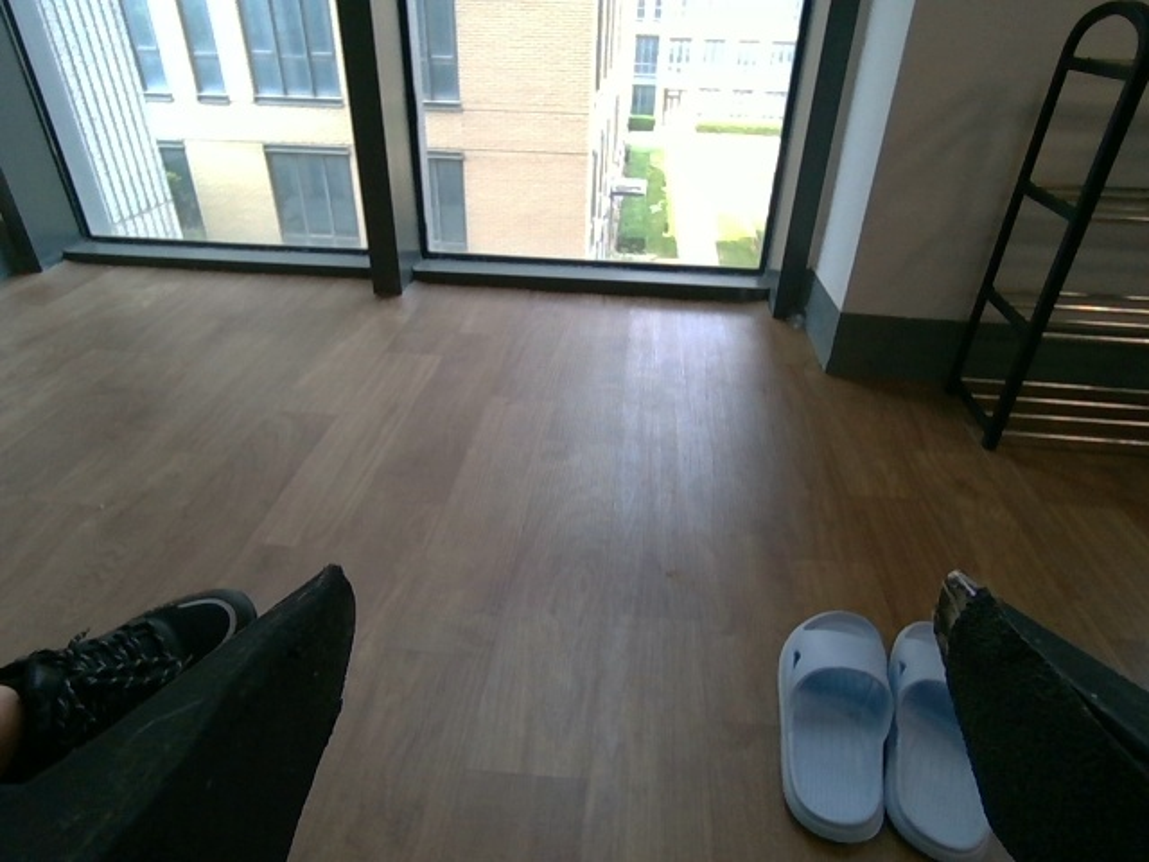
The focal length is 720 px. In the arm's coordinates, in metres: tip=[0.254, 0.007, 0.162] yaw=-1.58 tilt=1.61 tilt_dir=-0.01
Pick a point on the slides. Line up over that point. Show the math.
Slides: pixel (841, 722)
Where the gripper would land: (637, 593)
Error right in the picture ≈ 0.009 m
Error up in the picture ≈ -0.045 m
Picture right, in the arm's axes = (cos(yaw), sin(yaw)) = (cos(-1.58), sin(-1.58)) = (-0.009, -1.000)
Picture up, in the arm's axes = (-sin(yaw), cos(yaw)) = (1.000, -0.009)
Move = error right × picture right + error up × picture up = 0.009 × (-0.009, -1.000) + (-0.045) × (1.000, -0.009) = (-0.045, -0.009) m
Target = tip + move = (0.254, 0.007) + (-0.045, -0.009) = (0.209, -0.002) m
Length of the move = √((-0.045)² + (-0.009)²) = 0.046 m
Lined up before the move (within 0.02 m)? 0.046 ≥ 0.02, so no
